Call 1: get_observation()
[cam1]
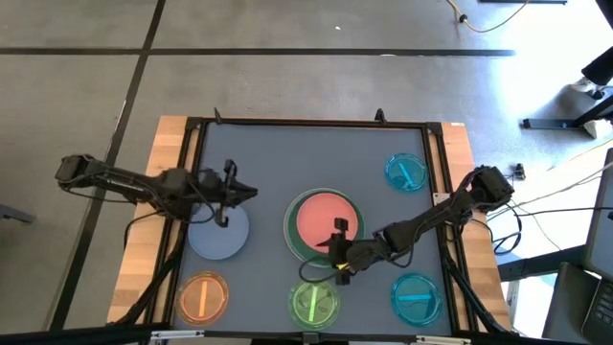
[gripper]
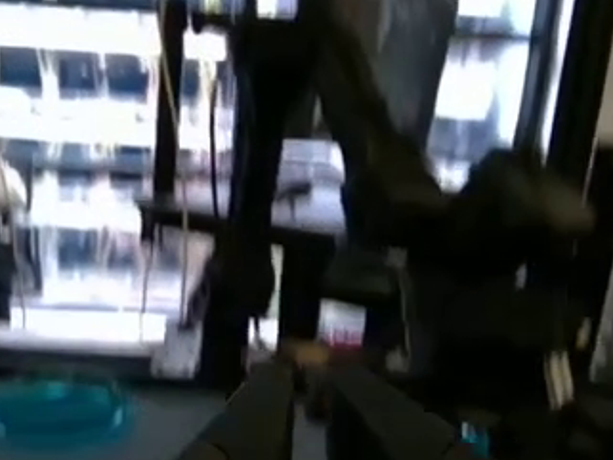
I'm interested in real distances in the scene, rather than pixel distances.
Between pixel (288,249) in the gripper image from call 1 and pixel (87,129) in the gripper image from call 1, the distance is 238 cm.
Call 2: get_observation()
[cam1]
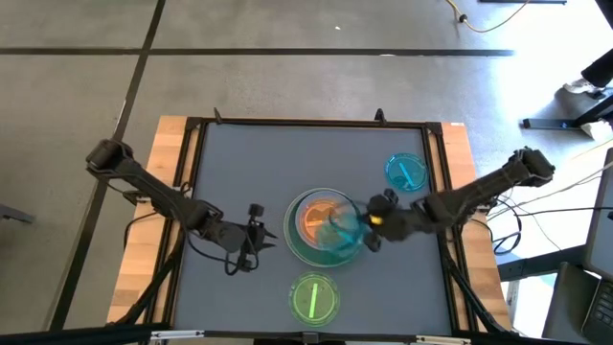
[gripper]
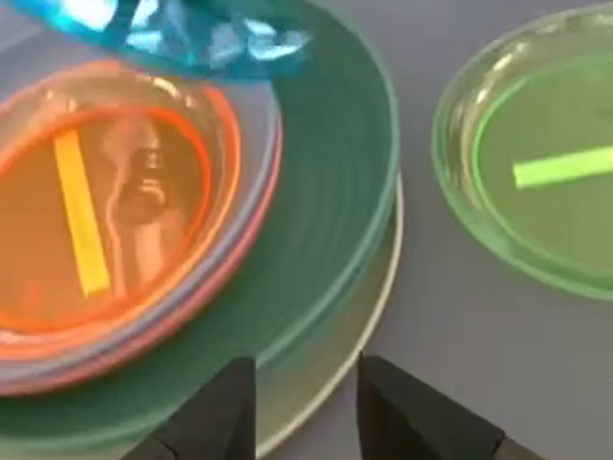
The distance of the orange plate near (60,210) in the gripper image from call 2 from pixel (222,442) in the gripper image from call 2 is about 23 cm.
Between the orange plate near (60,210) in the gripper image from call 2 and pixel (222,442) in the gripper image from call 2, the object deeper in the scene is the orange plate near (60,210) in the gripper image from call 2.
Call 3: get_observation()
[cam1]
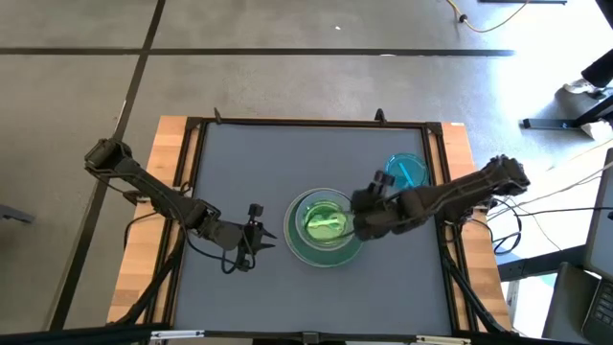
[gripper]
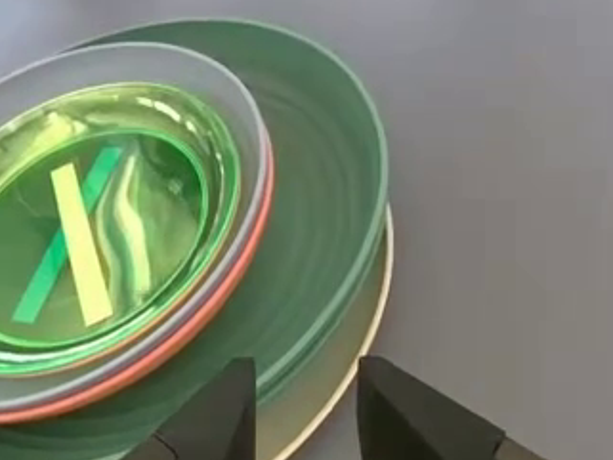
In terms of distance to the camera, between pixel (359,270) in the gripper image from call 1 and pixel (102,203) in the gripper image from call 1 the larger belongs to pixel (102,203) in the gripper image from call 1.
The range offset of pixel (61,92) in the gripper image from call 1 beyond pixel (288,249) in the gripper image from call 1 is 199 cm.
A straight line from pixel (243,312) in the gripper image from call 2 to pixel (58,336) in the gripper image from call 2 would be 7 cm long.
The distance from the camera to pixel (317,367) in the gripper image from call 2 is 23 cm.
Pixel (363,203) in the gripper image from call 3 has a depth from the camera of 25 cm.
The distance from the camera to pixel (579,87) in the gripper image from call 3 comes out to 33 cm.
